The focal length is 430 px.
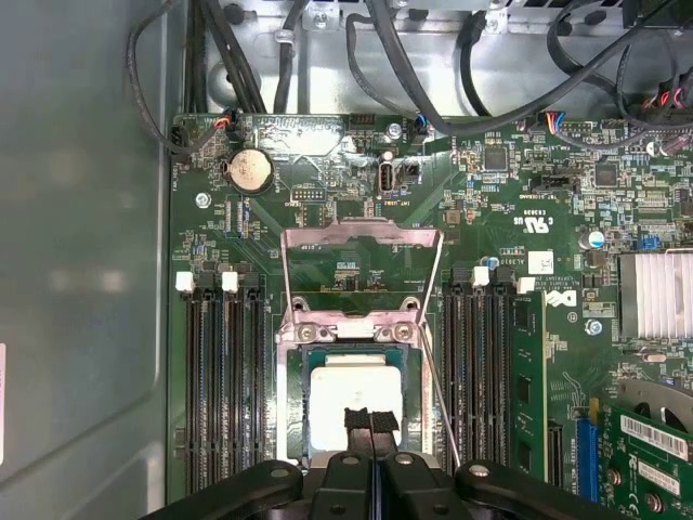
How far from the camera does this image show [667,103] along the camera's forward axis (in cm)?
21.0

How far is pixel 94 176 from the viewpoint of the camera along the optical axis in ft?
0.486

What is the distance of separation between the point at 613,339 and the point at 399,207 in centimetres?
12.8

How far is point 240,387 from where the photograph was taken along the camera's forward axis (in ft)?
0.676

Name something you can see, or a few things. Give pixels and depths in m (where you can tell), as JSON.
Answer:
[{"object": "motherboard", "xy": [510, 217], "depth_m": 0.217}, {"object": "open socket", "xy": [357, 324], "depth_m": 0.205}, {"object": "load plate", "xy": [364, 232]}]

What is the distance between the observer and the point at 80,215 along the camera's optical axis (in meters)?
0.139

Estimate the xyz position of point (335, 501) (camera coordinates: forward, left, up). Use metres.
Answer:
(0.091, 0.002, -0.051)

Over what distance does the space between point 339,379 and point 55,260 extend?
0.410 feet

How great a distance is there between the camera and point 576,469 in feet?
0.691

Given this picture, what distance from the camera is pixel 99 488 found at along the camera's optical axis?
0.150 m

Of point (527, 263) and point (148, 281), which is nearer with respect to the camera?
point (148, 281)

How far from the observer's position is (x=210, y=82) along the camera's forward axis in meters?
0.230

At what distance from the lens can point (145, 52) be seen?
18.6 centimetres

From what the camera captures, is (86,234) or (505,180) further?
(505,180)

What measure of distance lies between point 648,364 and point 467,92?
0.168 m

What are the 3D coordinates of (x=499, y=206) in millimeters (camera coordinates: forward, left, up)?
(217, -78, 30)

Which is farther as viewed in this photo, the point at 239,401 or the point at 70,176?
the point at 239,401

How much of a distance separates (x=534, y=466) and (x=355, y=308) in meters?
0.106
